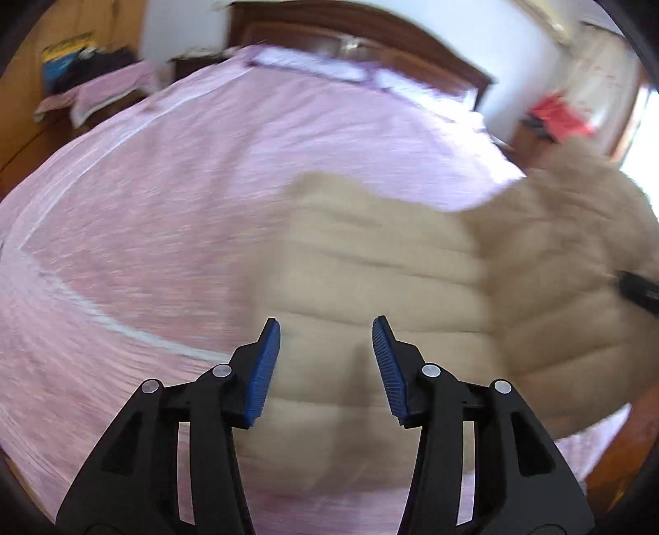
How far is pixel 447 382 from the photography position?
6.8 cm

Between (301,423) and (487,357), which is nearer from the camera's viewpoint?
(301,423)

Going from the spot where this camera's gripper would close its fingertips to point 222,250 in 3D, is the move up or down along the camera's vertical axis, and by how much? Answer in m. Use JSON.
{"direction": "up", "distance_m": 0.046}

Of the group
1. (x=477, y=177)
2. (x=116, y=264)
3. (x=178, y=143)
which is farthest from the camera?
(x=477, y=177)

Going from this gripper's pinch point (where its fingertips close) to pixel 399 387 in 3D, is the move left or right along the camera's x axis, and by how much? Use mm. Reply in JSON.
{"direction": "right", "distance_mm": 25}

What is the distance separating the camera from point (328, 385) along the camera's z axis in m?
0.133

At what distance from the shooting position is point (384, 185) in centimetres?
36.7

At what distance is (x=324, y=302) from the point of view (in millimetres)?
169

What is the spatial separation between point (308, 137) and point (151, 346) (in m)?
0.416

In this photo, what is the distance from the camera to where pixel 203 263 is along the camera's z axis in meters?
0.194

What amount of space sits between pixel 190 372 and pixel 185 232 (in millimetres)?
133

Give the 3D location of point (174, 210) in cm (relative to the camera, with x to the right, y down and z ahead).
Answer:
(-15.8, -5.5, 22.5)

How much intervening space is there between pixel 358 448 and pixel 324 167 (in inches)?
13.65

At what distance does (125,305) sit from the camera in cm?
14.8

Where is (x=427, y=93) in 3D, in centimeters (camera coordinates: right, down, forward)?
(68.1, -113.4, 129.8)

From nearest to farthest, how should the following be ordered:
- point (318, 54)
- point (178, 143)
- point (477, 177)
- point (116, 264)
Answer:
point (116, 264) < point (178, 143) < point (477, 177) < point (318, 54)

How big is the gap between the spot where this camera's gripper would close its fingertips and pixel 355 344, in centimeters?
3.5

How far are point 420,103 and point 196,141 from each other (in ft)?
4.396

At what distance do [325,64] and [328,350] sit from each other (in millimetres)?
1581

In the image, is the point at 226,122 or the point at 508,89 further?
the point at 508,89

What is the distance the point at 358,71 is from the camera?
121.6 centimetres

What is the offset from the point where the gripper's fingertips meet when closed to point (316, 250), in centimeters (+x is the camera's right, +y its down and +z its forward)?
(-0.7, -4.5, 6.8)

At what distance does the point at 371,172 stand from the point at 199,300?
1.059 ft

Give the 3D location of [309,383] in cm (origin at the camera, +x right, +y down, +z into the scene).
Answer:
(-0.9, 6.9, 13.1)

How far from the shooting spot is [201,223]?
22.3 cm

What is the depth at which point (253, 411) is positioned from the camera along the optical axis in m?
0.067

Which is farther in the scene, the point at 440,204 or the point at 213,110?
the point at 213,110
